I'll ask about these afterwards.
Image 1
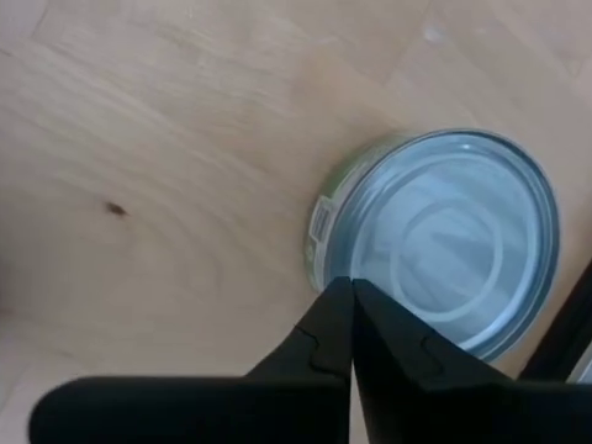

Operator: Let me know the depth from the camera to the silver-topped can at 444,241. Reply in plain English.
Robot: About 0.151 m from the camera.
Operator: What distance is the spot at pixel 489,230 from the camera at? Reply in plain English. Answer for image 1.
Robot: That's 0.153 m.
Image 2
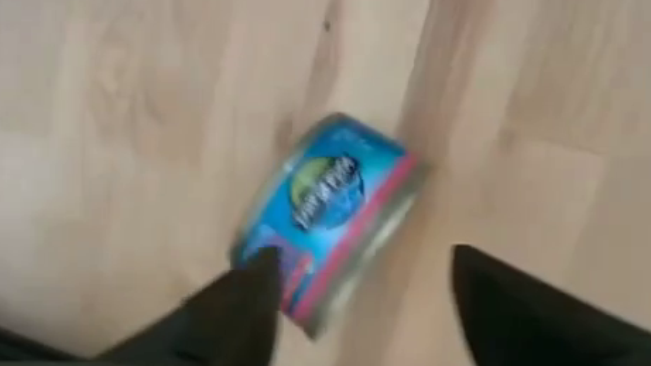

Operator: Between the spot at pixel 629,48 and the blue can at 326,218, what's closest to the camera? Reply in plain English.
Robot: The blue can at 326,218 is closest.
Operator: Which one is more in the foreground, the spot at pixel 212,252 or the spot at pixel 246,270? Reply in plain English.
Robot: Looks like the spot at pixel 246,270.
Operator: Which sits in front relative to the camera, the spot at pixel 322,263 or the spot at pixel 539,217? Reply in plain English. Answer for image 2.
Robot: Going with the spot at pixel 322,263.
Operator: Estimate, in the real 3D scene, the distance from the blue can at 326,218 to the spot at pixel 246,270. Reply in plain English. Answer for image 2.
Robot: They're about 0.073 m apart.
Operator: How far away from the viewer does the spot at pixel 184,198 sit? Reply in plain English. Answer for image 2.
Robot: The camera is 0.254 m from the spot at pixel 184,198.
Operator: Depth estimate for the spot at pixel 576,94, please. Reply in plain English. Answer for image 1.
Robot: 0.163 m.
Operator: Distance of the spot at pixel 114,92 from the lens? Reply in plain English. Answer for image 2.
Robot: That's 0.255 m.
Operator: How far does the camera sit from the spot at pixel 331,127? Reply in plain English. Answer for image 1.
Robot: It's 0.143 m away.
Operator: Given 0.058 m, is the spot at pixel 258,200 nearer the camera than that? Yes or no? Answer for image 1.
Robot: no
